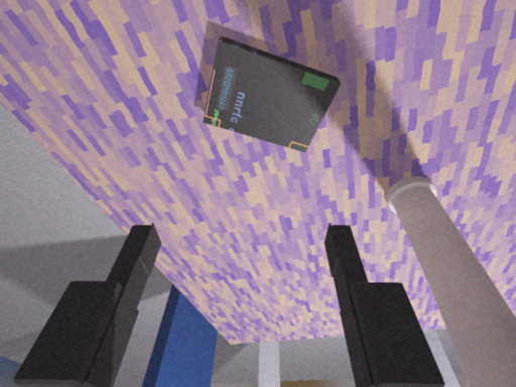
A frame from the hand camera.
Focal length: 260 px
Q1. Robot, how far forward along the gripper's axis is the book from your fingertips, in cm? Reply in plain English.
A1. 29.6 cm or so.

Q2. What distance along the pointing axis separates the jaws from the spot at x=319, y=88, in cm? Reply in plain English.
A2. 29.4 cm forward.

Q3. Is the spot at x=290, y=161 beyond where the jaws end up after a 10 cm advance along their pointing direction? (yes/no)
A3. yes

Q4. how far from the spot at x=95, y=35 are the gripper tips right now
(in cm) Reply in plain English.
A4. Around 39.8 cm to the spot at x=95, y=35.

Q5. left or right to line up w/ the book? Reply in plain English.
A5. It's right for the book.

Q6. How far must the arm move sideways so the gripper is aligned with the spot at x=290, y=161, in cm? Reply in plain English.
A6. My estimate is 6.7 cm right.

